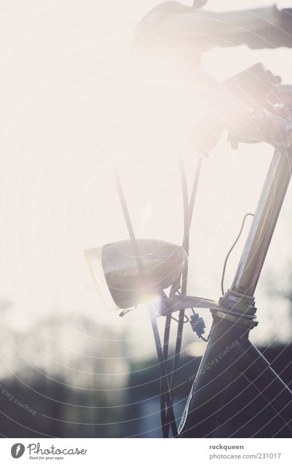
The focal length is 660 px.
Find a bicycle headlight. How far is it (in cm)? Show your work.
Location: (129, 275)
Edge pixels: (93, 279), (187, 260)
Span in pixels = sqrt((187 - 93)^2 + (279 - 260)^2) = 96 px
Real span ≈ 10.0 cm
Distance = focal length * real span / span in pixels = 660 * 10.0 / 96 = 68.8 cm
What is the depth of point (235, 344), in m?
0.738
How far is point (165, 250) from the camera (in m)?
0.697
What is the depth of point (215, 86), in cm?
66.9
